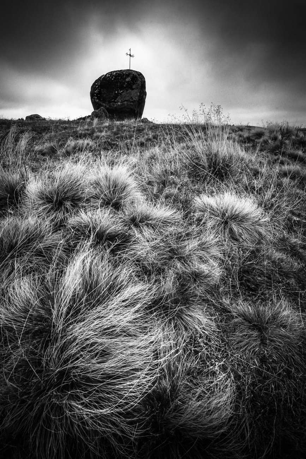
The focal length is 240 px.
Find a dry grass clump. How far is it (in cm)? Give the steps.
Pixel: (232, 216)
Endpoints: (195, 200), (264, 230)
Size in pixels = sqrt((264 - 195)^2 + (230 - 200)^2) = 75 px
Actual size: about 62.6 cm
Depth = focal length * actual size / size in pixels = 240 * 62.6 / 75 = 200.3 cm
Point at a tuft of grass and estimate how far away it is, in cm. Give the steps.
Pixel: (99, 230)
Endpoints: (67, 222), (132, 238)
Size in pixels = sqrt((132 - 67)^2 + (238 - 222)^2) = 67 px
Actual size: about 48.0 cm
Depth = focal length * actual size / size in pixels = 240 * 48.0 / 67 = 171.9 cm
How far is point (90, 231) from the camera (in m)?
1.724
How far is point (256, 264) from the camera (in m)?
1.689
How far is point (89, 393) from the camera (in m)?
1.005
